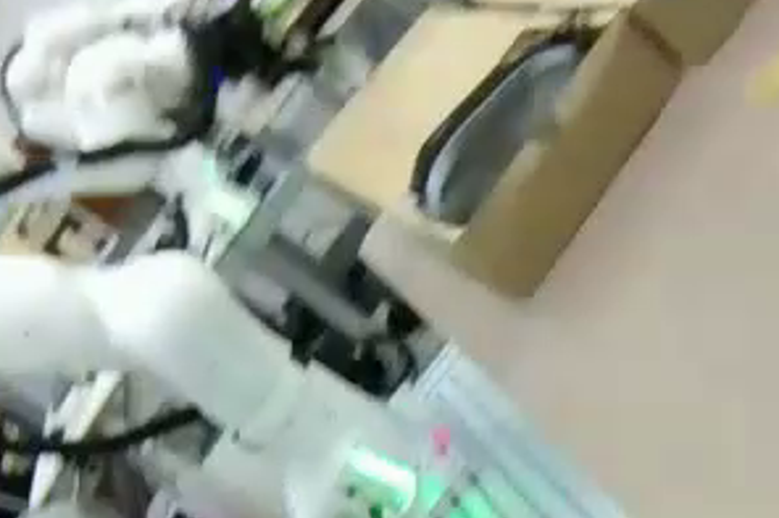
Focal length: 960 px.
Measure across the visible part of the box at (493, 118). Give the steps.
Real span ~ 25.1 cm
Edges: (416, 230), (568, 12)
Apparent span = sqrt((568 - 416)**2 + (230 - 12)**2) = 266 px
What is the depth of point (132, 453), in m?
2.458
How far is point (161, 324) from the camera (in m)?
0.854
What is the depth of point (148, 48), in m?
1.066
